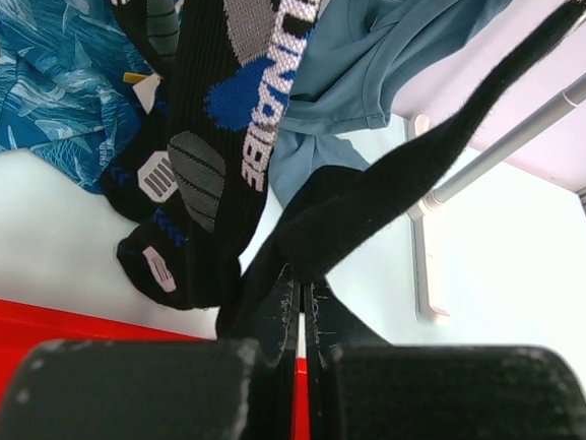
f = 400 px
point (x=502, y=187) depth (from camera) = 73.9cm
the blue patterned cloth at (x=49, y=70) depth (from camera) = 35.0cm
the grey-blue cloth at (x=385, y=49) depth (from camera) = 38.0cm
